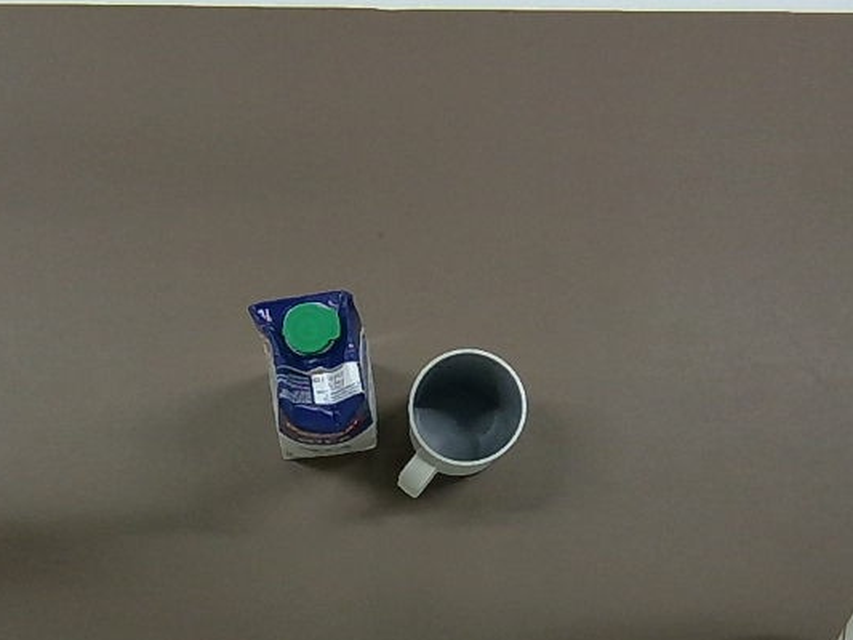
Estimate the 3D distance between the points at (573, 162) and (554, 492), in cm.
26.8
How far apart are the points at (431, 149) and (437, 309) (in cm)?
13.1
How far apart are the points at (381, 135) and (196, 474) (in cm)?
31.2
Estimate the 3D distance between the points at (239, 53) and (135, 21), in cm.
8.9
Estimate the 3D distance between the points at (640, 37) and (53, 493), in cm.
59.7
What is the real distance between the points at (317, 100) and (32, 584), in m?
0.449
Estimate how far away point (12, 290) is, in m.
0.878
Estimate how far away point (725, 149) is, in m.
0.887
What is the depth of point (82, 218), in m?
0.881
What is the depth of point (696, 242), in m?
0.880
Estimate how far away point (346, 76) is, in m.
0.891
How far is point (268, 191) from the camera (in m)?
0.883
